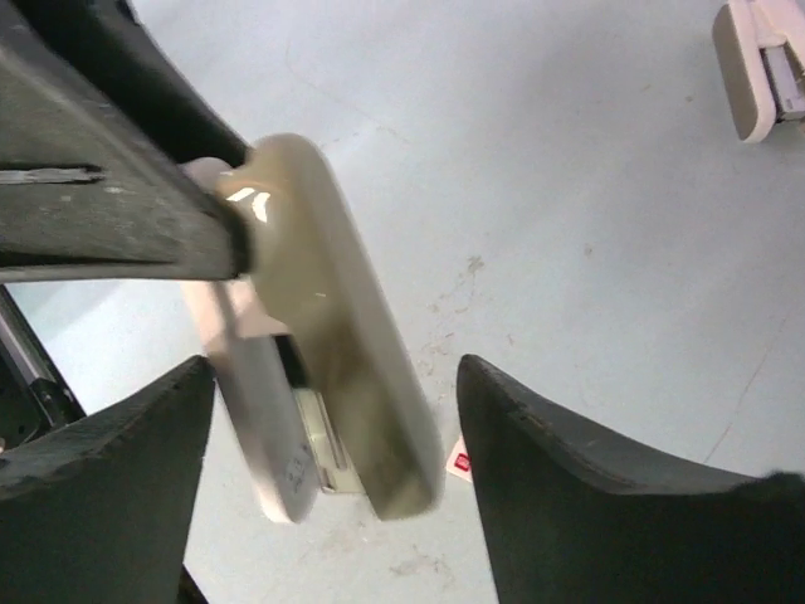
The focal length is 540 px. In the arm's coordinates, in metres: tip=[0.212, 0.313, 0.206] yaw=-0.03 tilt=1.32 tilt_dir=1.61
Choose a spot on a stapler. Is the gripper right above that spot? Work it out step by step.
Stapler: pixel (784, 82)
Spot straight below the gripper: (332, 367)
Offset right in the picture ≈ 0.241 m
Offset up in the picture ≈ 0.214 m
Picture right, in the arm's axes = (cos(yaw), sin(yaw)) = (cos(-0.03), sin(-0.03)) = (1.000, -0.030)
Picture up, in the arm's axes = (-sin(yaw), cos(yaw)) = (0.030, 1.000)
Move = offset right × picture right + offset up × picture up = 0.241 × (1.000, -0.030) + 0.214 × (0.030, 1.000) = (0.247, 0.207) m
Target = tip + move = (0.212, 0.313) + (0.247, 0.207) = (0.459, 0.520) m
Distance to move = √(0.247² + 0.207²) = 0.322 m
Lined up (within 0.02 m)? 0.322 ≥ 0.02, so no
